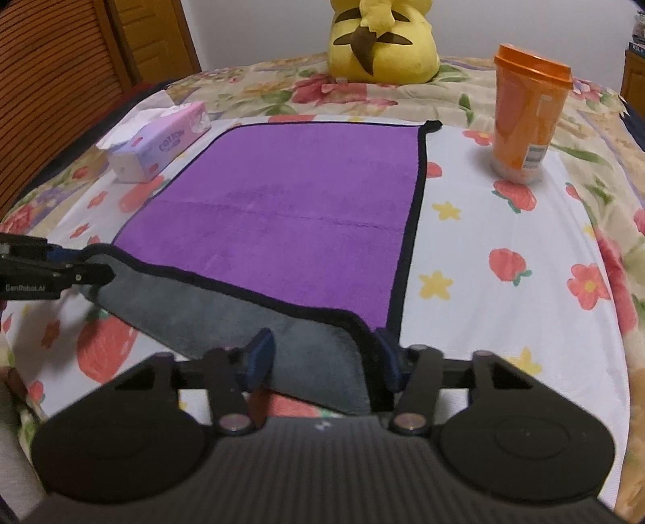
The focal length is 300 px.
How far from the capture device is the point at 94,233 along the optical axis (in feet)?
0.98

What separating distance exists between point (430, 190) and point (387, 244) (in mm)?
86

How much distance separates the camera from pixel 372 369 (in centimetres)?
13.0

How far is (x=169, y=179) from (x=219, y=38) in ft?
5.65

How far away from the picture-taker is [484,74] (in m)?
0.54

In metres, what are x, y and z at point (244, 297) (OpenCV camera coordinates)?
(-0.054, 0.022, 0.195)

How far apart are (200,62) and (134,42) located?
563mm

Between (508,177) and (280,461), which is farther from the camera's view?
(508,177)

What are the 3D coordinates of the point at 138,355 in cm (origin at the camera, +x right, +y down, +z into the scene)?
(-13.9, 6.7, 18.4)

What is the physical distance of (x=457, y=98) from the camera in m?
0.45

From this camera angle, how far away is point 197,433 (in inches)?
1.95

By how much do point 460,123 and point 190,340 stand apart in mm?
443

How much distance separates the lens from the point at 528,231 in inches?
8.38

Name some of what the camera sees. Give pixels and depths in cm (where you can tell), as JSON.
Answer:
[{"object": "orange cup", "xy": [524, 109], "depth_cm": 19.5}, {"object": "slatted wooden panel", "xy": [53, 81]}]

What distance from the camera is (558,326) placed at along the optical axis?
0.506 feet

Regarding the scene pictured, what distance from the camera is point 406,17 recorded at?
426 millimetres

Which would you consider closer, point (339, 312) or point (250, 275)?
point (339, 312)

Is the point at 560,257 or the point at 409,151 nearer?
the point at 560,257
